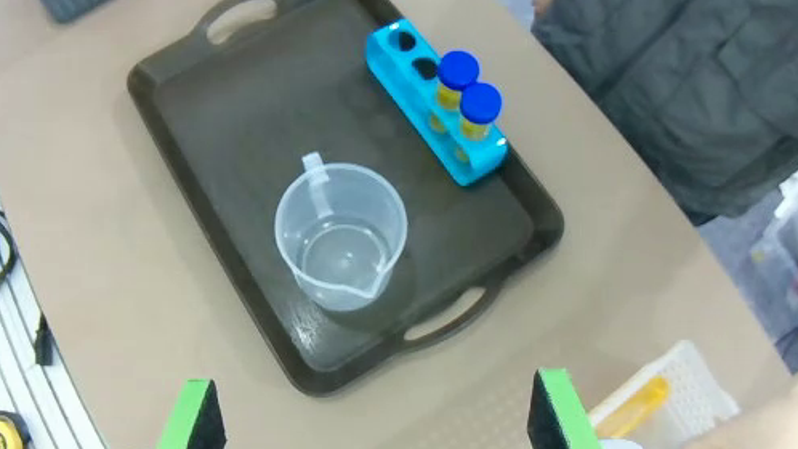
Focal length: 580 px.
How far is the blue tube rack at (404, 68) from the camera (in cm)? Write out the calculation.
Real span ≈ 17.4 cm
Opposite edges: (381, 29), (490, 172)
Span in the image = √((490 - 381)² + (172 - 29)²) = 180 px
Distance from the camera = focal length × real span / span in the image = 580 × 17.4 / 180 = 56.1 cm
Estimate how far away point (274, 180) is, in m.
0.550
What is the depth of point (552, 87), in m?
0.597
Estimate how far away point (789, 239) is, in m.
1.392
